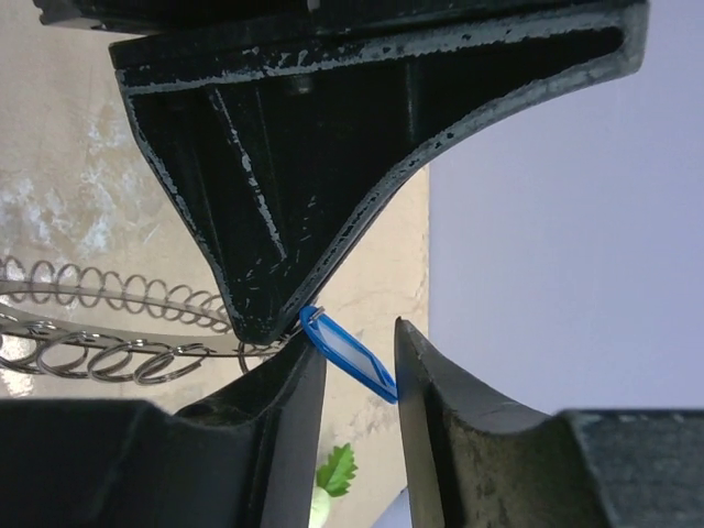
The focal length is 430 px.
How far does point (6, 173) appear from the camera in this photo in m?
0.252

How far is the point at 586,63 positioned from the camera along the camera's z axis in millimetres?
65

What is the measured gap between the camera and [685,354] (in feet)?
1.666

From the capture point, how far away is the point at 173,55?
0.269ft

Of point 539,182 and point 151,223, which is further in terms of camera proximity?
point 539,182

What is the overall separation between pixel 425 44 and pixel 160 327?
33.5 cm

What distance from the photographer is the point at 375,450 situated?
2.128 feet

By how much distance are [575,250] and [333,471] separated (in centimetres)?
40.7

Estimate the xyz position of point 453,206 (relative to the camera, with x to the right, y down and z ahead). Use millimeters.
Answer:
(136, -95, 636)

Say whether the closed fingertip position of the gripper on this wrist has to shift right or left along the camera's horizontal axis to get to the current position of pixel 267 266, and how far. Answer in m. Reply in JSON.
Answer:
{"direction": "left", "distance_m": 0.024}

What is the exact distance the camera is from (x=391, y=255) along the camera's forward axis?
59.4 cm

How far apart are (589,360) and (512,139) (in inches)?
12.33

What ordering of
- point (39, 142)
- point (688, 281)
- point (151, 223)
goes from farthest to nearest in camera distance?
1. point (688, 281)
2. point (151, 223)
3. point (39, 142)

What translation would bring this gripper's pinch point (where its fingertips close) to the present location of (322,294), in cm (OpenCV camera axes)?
(-4.2, 0.9, 34.5)

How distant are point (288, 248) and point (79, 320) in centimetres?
25.8

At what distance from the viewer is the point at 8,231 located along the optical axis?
0.258 metres

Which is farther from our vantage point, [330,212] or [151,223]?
[151,223]

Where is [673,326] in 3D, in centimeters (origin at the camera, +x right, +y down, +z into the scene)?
(37.2, 6.6, 50.8)

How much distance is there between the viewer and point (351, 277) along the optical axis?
53.1cm

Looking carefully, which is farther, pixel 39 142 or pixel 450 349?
pixel 450 349

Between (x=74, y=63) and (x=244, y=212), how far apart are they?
9.69 inches

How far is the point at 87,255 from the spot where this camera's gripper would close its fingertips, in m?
0.238

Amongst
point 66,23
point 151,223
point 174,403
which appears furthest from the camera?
point 174,403

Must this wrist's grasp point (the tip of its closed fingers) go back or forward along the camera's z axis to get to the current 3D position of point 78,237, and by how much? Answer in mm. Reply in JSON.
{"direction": "forward", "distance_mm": 139}

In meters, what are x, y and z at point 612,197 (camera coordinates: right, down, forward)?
(0.299, -0.087, 0.511)

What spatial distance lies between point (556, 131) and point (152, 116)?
0.537 meters

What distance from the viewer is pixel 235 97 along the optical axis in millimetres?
91
